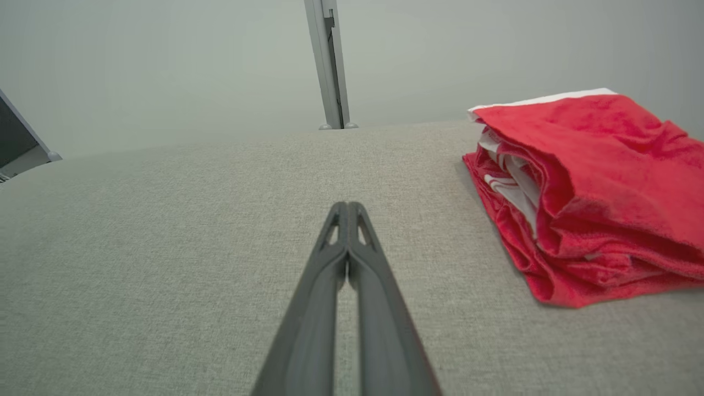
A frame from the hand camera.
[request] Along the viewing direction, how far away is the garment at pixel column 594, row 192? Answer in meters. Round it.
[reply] Roughly 0.14 m.
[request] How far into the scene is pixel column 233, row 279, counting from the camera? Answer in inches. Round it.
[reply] About 8 in from the camera.
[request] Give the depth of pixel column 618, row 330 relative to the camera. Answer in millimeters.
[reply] It's about 153 mm away.
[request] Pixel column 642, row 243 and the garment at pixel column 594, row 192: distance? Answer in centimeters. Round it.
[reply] About 6 cm, straight-line.
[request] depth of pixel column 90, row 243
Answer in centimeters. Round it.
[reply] It's about 26 cm away.
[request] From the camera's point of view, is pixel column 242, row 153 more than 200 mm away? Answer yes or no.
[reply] yes
